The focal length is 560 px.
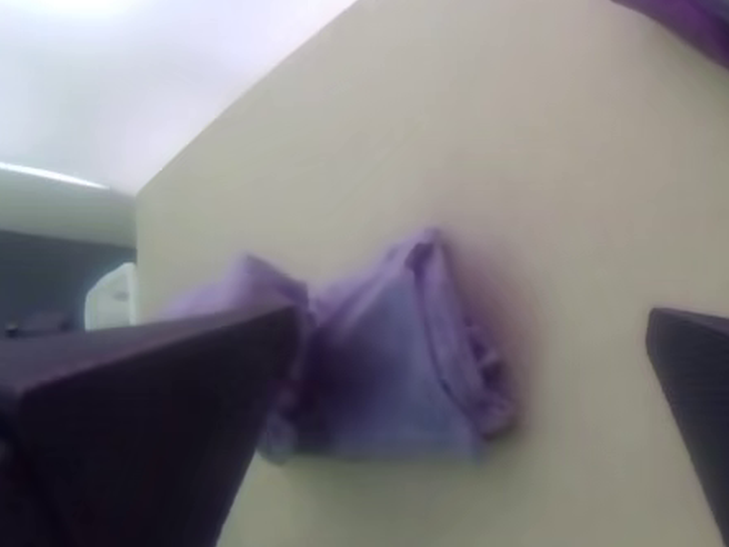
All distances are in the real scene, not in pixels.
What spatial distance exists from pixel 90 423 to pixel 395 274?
308 millimetres

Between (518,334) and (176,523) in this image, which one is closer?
(176,523)

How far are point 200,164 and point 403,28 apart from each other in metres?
0.394

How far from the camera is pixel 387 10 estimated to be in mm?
472

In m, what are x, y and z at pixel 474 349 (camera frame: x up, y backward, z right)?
(-0.049, -0.350, 0.068)

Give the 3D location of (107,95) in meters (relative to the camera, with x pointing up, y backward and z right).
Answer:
(0.273, -0.845, -0.445)

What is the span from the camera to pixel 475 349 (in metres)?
0.350

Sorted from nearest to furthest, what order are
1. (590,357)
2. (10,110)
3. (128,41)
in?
(590,357), (128,41), (10,110)

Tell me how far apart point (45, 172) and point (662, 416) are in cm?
129.0

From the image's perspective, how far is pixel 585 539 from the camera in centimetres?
31.3

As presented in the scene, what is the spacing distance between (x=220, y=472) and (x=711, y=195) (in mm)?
285

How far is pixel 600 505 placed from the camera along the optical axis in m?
0.308

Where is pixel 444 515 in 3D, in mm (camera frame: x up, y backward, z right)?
(-187, -402, 53)

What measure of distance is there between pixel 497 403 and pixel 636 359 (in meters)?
0.093

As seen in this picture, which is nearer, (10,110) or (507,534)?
(507,534)

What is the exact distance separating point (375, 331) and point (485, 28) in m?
0.237

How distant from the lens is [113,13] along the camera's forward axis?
0.642 m

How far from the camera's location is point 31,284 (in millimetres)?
1622

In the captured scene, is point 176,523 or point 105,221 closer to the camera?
point 176,523

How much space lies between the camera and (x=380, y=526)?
1.488ft

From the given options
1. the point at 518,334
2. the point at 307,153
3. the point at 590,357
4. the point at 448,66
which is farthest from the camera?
the point at 307,153

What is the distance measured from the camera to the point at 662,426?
0.922 feet

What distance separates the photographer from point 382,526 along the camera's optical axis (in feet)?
1.482
